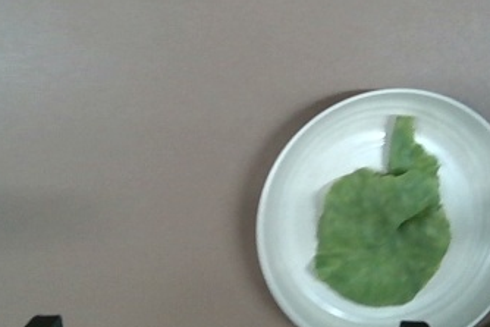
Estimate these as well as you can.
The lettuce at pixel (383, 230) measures 11.5 cm across.
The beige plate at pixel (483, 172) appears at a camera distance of 42.1 cm.
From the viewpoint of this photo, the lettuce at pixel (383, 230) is 41.6 cm away.
